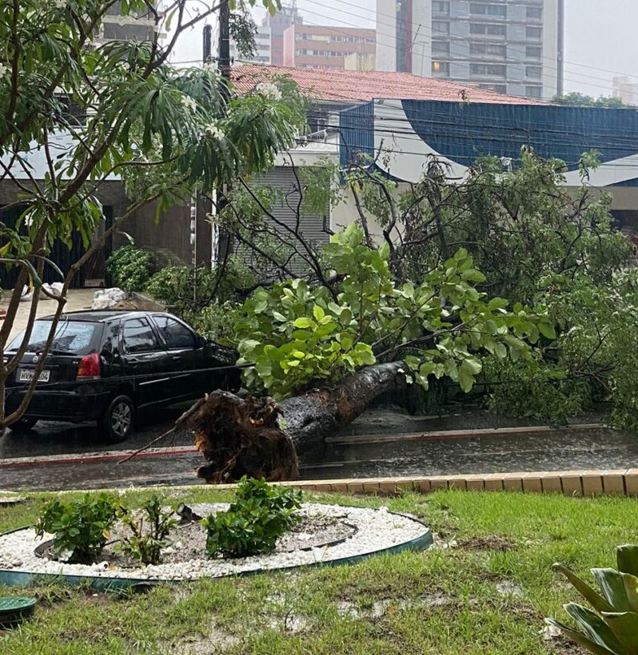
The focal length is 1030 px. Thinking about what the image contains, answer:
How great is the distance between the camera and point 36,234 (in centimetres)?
791

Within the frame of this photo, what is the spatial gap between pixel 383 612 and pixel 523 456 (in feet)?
27.0

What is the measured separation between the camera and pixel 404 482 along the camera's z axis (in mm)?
8087

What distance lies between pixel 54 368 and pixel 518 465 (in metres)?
5.77

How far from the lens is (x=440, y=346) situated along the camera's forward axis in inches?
500

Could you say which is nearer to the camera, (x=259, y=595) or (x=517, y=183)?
(x=259, y=595)

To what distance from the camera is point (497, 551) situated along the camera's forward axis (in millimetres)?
5317

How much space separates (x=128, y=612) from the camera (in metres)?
4.33

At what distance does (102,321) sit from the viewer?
13448 mm

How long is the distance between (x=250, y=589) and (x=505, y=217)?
13191 mm

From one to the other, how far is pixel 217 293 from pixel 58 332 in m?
5.47

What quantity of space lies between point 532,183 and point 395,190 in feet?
25.6

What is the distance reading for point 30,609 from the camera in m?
4.35

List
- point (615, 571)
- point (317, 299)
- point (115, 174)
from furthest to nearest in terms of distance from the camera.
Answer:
point (317, 299)
point (115, 174)
point (615, 571)

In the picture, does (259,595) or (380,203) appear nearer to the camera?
(259,595)

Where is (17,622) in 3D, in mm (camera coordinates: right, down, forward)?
(-1252, 1227, 4272)

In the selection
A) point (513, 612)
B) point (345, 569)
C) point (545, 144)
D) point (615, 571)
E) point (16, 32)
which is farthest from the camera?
point (545, 144)

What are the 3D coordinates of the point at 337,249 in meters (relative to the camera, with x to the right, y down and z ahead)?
(0.22, -0.91, 12.09)

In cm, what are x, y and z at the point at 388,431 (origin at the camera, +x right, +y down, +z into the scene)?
(97, 145, 1429)

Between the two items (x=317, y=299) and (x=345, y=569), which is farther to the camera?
(x=317, y=299)

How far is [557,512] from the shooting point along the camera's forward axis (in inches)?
257

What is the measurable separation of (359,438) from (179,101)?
7.95m

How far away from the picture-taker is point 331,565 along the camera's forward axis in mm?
5175
